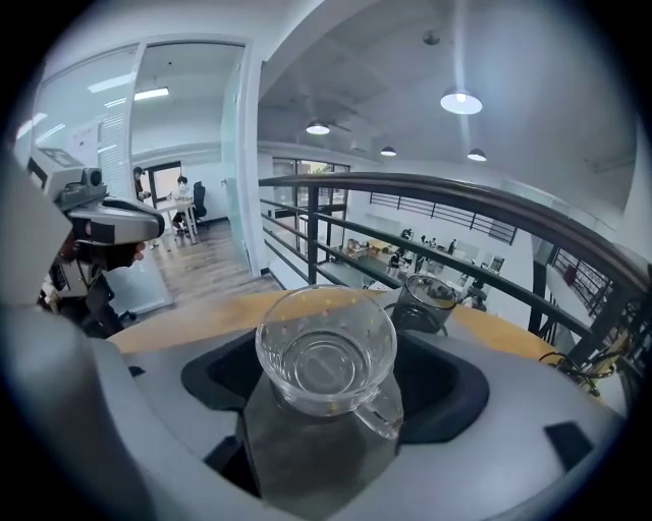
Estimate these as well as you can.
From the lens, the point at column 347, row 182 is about 62.3 centimeters away.
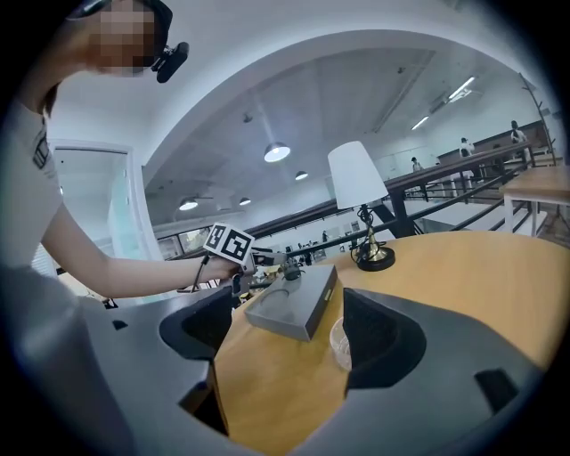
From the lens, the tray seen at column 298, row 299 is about 29.2 centimeters away.
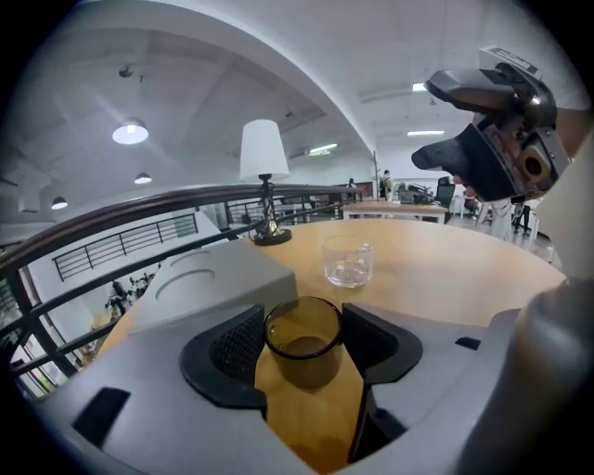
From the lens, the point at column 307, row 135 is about 460.5 centimeters away.
